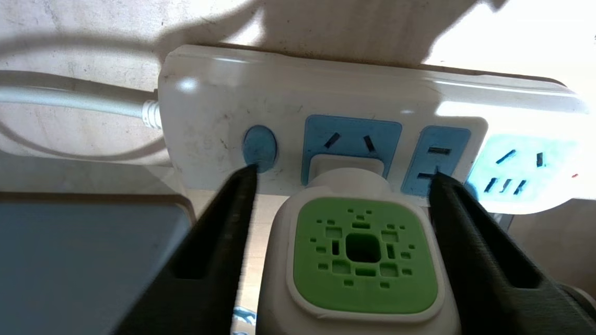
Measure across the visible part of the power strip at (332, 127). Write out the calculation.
Real span ≈ 16.0 cm
Endpoints: (161, 114), (578, 147)
Span in the image = sqrt((578 - 161)^2 + (147 - 114)^2) = 418 px
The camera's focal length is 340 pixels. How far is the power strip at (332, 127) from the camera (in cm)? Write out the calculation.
Depth = focal length * real span / span in the image = 340 * 16.0 / 418 = 13.0 cm
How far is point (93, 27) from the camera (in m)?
0.132
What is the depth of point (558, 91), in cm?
13.0
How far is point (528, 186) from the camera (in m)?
0.139
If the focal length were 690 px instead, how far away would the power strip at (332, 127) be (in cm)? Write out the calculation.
Depth = focal length * real span / span in the image = 690 * 16.0 / 418 = 26.4 cm
